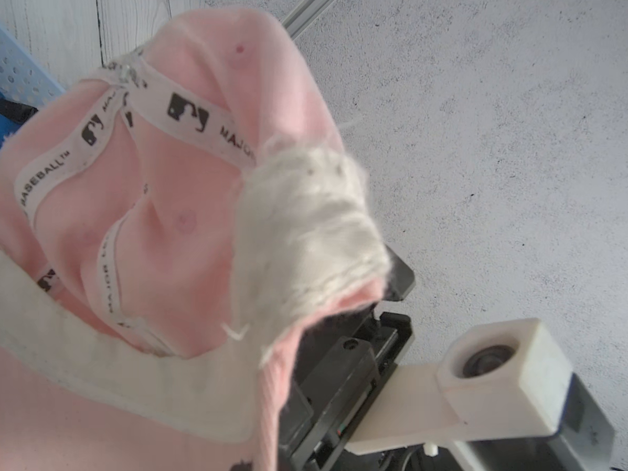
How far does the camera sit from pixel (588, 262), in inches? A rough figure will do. About 25 in.
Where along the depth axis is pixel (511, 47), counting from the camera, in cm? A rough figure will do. Looks like 66 cm.
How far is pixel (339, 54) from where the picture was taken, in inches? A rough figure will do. That's 29 in.
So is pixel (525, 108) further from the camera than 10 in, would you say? Yes.
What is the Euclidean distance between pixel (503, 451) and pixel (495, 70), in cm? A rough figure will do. About 67 cm apart.
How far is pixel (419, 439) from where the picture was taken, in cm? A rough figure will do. It's about 14 cm away.
